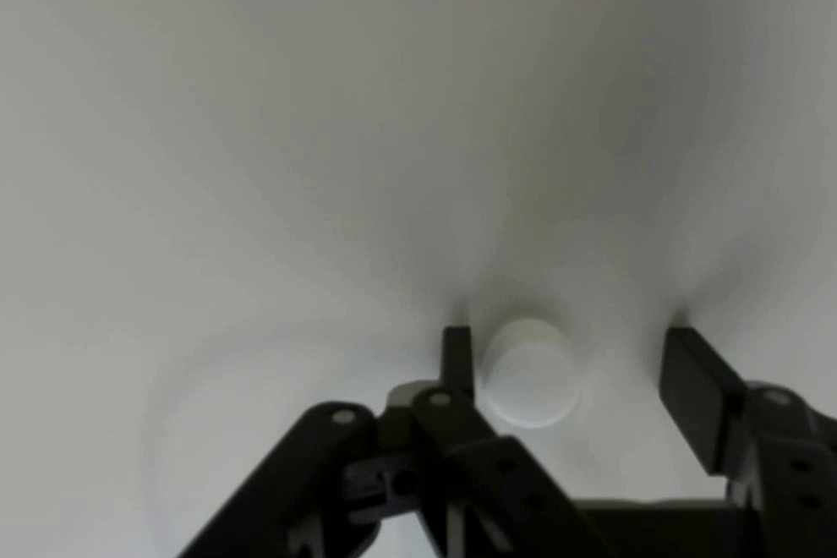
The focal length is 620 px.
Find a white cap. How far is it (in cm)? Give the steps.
Position in the image: (532, 380)
Edge pixels: (531, 318), (531, 428)
Size in pixels = 428 - 318 = 110 px
True size: about 3.0 cm
Distance = focal length * true size / size in pixels = 620 * 3.0 / 110 = 16.9 cm
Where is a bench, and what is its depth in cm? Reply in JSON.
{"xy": [80, 237], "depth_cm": 16.3}
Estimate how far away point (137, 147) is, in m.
0.155
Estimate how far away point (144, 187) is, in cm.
15.8
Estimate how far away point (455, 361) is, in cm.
14.3
